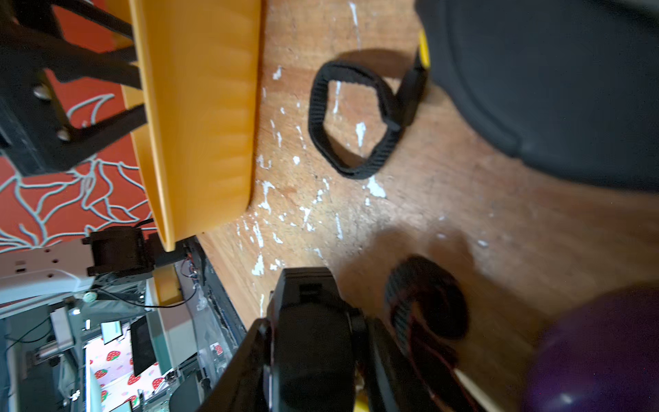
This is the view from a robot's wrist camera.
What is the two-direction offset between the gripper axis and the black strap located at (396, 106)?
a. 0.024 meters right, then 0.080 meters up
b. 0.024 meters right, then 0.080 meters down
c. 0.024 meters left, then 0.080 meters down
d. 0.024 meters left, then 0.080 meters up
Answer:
a.
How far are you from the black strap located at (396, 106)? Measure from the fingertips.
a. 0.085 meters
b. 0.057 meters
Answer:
a.
